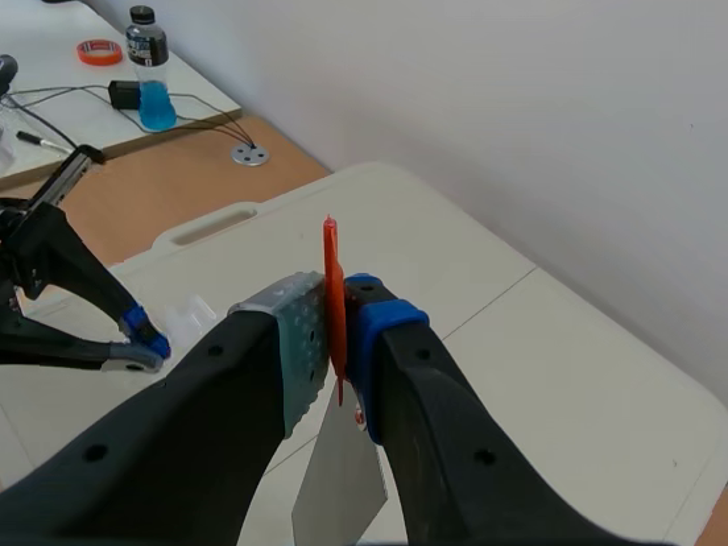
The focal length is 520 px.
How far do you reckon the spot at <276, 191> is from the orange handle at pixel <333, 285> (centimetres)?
89.5

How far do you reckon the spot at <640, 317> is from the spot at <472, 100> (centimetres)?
37.5

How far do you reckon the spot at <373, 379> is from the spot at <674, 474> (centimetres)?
47.3

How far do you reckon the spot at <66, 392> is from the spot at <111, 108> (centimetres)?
82.7

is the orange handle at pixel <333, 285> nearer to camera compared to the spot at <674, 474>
yep

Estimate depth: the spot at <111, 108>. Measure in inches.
42.5

